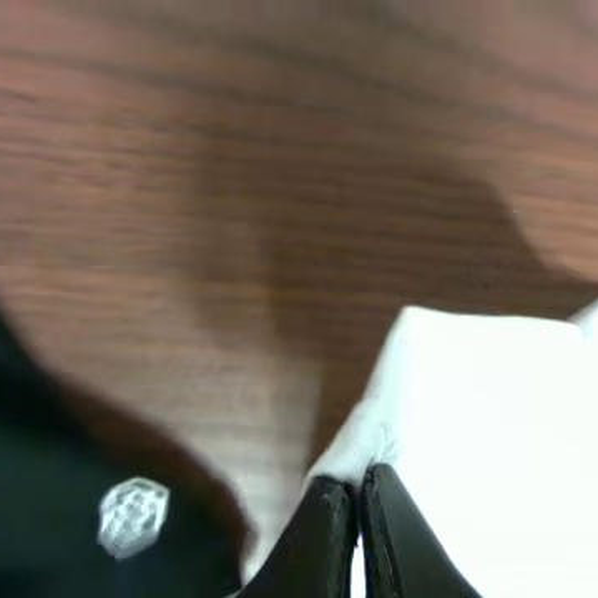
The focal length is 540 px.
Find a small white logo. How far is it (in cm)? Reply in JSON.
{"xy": [133, 505], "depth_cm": 14.8}
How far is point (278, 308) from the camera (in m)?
0.167
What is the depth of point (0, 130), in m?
0.154
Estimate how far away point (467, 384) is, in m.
0.180
